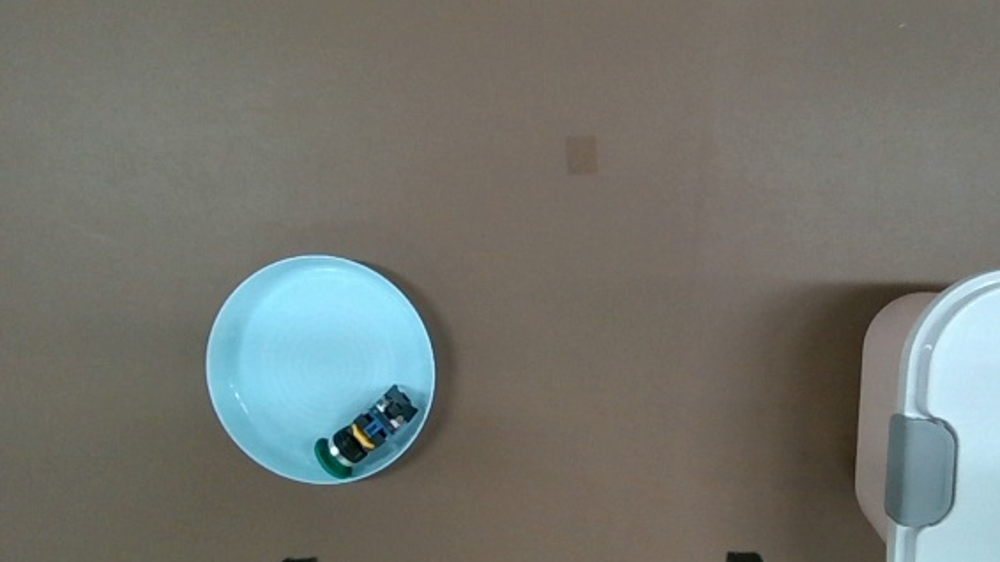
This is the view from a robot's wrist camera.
Input: 16 inches: is the blue plate wider than that?
Output: no
